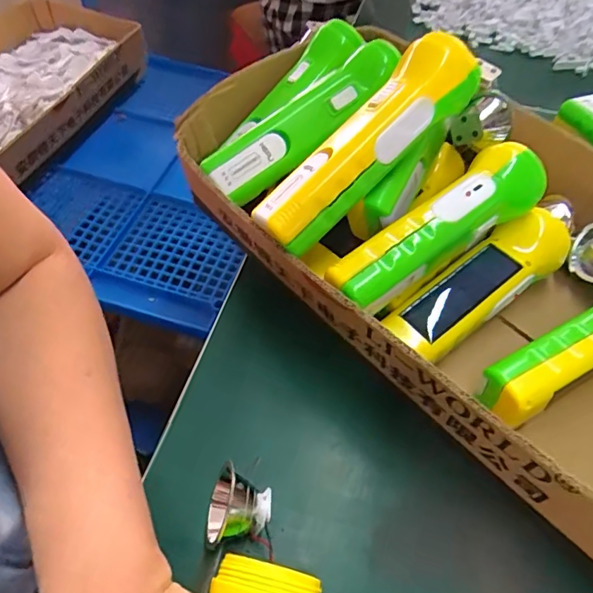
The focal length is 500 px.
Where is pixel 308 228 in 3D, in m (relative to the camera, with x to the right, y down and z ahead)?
(0.007, -0.041, 0.296)

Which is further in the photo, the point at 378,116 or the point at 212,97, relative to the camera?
the point at 212,97

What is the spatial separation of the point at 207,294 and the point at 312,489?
348 mm

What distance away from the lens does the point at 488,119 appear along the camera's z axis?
356mm

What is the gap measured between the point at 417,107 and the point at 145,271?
0.423 m

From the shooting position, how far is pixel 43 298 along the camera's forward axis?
284 millimetres

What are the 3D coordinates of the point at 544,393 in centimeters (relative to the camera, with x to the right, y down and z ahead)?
(14.2, 5.6, 28.3)

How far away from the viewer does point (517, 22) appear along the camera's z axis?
62.4 centimetres

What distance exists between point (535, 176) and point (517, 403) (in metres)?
0.151

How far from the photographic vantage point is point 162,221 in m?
0.668

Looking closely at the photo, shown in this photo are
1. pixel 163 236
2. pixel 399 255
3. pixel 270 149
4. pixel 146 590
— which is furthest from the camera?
pixel 163 236

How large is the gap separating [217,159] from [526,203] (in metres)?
0.214

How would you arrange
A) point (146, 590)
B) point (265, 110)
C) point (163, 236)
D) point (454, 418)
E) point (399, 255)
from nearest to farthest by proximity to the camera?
point (146, 590), point (454, 418), point (399, 255), point (265, 110), point (163, 236)

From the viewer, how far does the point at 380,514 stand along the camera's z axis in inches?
11.24

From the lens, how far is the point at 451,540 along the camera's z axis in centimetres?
27.5

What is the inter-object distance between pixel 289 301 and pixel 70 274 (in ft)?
0.475

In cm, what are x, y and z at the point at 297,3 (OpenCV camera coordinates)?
(0.2, -47.7, 80.6)

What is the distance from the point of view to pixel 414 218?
31.1 cm

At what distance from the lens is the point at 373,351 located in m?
0.296

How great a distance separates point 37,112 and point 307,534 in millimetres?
644

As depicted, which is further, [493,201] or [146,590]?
[493,201]

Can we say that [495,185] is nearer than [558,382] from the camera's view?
No

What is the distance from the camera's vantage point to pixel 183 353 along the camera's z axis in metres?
0.829
